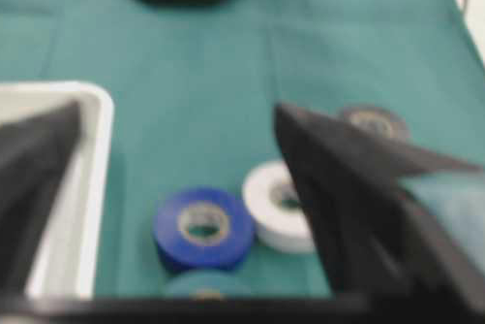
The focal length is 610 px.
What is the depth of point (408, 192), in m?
0.105
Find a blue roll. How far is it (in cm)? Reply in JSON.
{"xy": [204, 229], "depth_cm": 48.6}
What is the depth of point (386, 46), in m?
0.702
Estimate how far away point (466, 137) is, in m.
0.578
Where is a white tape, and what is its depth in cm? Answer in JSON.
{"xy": [269, 192], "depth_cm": 49.4}
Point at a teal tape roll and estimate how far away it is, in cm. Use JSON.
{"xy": [198, 284], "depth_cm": 42.3}
